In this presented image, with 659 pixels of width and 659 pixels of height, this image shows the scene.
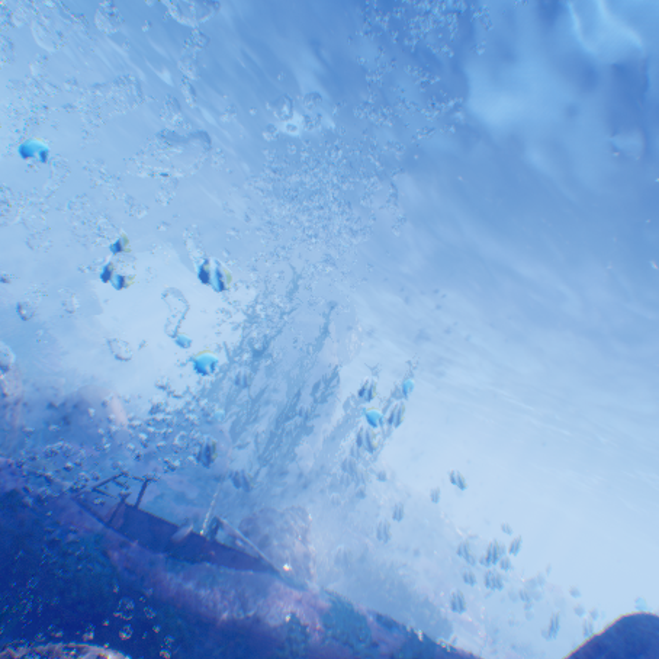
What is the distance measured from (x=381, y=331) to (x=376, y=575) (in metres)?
22.0

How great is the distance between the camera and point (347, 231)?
2221cm

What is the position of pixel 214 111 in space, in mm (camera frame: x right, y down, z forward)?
(-4744, -9048, 18535)

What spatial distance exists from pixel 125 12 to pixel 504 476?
66.4 meters

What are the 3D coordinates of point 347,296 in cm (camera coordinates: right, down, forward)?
(123, -230, 3100)

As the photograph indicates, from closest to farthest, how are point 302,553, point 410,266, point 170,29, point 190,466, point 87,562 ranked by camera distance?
point 87,562
point 302,553
point 190,466
point 170,29
point 410,266

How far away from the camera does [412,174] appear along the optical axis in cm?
1569

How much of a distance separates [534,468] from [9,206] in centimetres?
5120

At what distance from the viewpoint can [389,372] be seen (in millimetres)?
44567

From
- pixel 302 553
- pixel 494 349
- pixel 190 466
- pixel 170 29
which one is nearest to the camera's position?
pixel 302 553

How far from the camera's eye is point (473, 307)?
22.6 m

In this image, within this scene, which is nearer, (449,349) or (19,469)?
(19,469)

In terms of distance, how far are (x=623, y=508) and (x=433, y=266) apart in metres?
38.5

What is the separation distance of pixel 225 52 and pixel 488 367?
899 inches

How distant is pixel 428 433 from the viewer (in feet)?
215

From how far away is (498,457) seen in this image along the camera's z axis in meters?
54.9

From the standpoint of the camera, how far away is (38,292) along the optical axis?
27.8 metres

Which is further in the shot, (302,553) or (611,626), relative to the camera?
(302,553)

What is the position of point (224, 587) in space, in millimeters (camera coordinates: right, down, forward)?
(-1149, 2791, 5303)

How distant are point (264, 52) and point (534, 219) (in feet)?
32.9

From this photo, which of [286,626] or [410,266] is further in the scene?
[410,266]

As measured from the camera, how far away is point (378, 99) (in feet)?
43.6

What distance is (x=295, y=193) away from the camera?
21.5 meters
